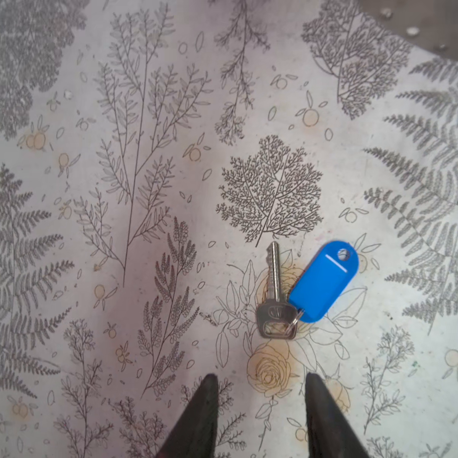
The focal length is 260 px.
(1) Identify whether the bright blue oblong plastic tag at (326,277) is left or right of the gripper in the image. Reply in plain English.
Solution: Relative to the gripper, the bright blue oblong plastic tag at (326,277) is on the right.
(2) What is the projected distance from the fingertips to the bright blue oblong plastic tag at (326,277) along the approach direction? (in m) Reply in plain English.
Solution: The fingertips would come level with the bright blue oblong plastic tag at (326,277) after a forward move of 0.06 m.
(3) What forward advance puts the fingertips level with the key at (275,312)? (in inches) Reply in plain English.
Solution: The forward distance from the fingertips along the tool axis to the key at (275,312) is 2 in.
